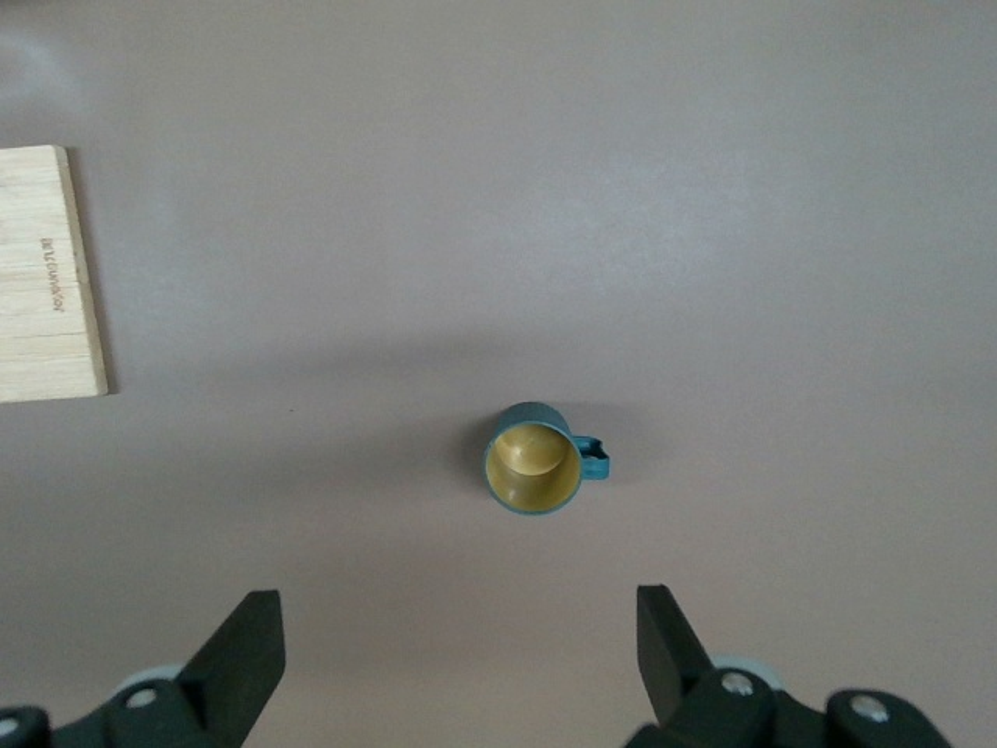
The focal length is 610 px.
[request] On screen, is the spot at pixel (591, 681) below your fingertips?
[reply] Yes
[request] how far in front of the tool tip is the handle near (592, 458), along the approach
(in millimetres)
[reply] About 372 mm
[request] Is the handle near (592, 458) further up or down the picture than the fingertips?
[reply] Up
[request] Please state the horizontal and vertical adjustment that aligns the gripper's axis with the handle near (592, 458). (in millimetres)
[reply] 95 mm right and 57 mm down
